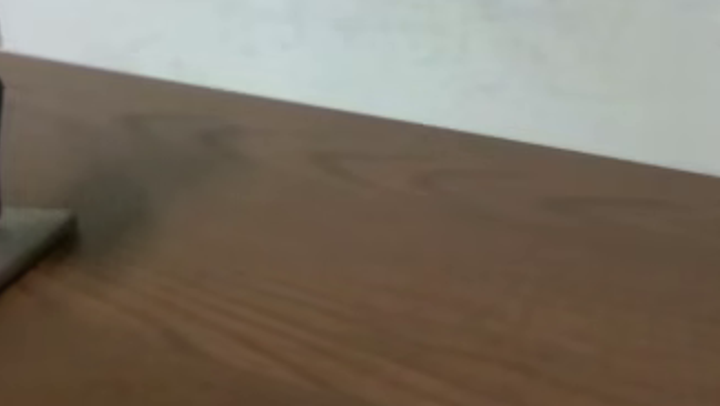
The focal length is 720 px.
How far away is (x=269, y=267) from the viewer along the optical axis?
0.450m

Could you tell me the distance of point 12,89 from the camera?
29.57 inches

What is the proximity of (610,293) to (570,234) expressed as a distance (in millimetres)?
70

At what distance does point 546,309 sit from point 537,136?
236 millimetres

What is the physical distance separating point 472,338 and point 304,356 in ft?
0.288

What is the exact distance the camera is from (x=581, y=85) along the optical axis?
0.558m

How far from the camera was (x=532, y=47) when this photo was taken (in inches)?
22.18

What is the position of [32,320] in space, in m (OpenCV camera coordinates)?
(-0.171, 0.063, 0.416)

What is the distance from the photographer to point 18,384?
1.218 ft

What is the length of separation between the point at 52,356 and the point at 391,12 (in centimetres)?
36.8

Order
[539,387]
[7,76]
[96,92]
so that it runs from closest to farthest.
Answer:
[539,387], [96,92], [7,76]

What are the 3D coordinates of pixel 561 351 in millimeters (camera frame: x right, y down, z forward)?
(106, 78, 363)

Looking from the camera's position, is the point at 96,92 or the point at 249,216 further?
the point at 96,92

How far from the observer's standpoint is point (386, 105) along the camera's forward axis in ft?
2.135

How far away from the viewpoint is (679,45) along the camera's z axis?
1.684 ft

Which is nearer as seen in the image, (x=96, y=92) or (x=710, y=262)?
(x=710, y=262)

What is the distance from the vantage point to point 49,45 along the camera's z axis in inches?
31.77

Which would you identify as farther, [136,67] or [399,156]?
[136,67]

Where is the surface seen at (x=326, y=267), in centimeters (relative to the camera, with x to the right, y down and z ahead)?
(-1.8, 3.9, 44.6)

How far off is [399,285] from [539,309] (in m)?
0.084

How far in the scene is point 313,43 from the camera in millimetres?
658

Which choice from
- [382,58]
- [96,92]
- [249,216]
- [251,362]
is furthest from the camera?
[96,92]

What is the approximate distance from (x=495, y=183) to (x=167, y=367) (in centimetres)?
27.1
